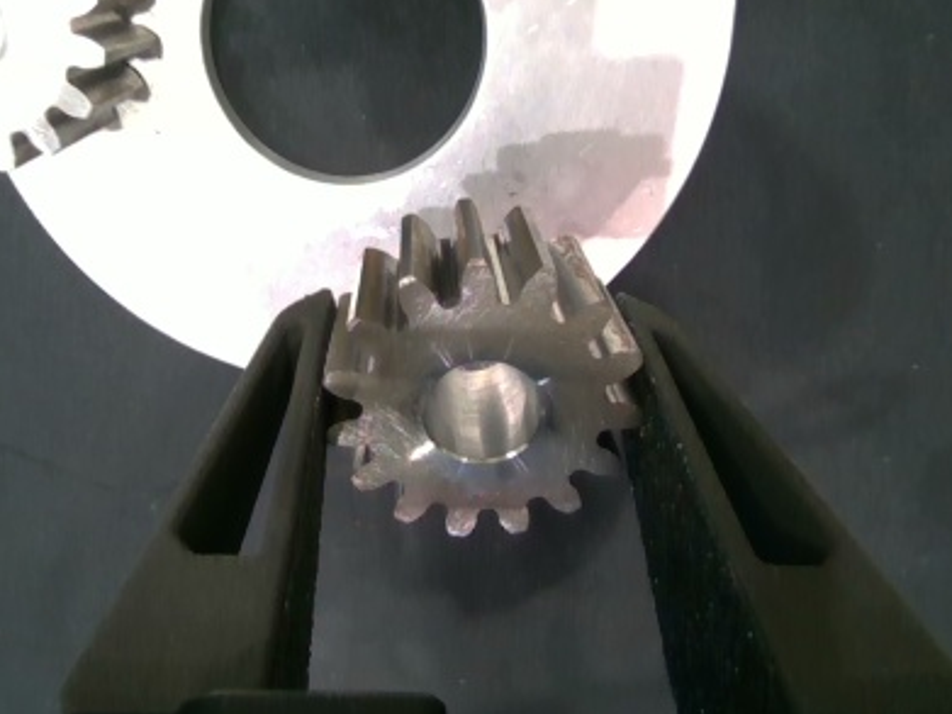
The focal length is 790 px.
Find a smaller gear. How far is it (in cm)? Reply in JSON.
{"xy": [483, 395], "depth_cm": 10.6}
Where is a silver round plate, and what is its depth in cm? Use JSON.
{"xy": [602, 127], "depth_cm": 14.9}
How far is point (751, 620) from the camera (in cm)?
7.2
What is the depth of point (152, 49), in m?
0.140
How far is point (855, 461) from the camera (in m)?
0.187
